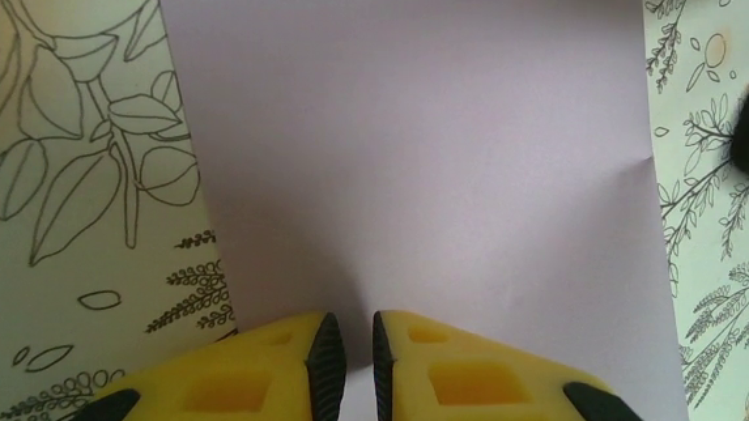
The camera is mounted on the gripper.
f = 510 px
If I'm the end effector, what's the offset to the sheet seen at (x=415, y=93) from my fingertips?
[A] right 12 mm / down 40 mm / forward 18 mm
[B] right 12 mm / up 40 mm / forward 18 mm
[B] right 12 mm / up 40 mm / forward 18 mm

